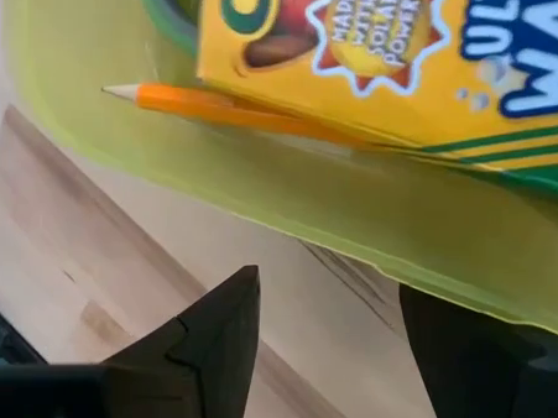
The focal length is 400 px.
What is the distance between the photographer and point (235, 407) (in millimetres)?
79

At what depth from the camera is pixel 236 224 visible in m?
0.13

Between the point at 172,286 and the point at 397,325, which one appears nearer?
the point at 397,325

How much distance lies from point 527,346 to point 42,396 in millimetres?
65

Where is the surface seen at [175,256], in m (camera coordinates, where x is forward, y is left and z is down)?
(0.144, 0.037, 0.017)

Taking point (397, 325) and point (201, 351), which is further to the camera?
point (397, 325)

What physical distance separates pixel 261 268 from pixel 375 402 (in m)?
0.06

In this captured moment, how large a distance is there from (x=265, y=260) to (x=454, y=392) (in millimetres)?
70

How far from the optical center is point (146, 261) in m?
0.15

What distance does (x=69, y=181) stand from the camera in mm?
155

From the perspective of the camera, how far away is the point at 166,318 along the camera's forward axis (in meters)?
0.15

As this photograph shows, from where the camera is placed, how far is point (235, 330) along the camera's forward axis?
0.08 m

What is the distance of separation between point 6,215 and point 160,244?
8.0 cm

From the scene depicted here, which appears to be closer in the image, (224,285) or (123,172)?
(224,285)

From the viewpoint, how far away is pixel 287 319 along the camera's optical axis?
13.2 cm

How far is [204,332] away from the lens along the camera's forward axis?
0.07 meters

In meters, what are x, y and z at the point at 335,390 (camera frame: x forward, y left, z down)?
(0.132, -0.019, 0.060)
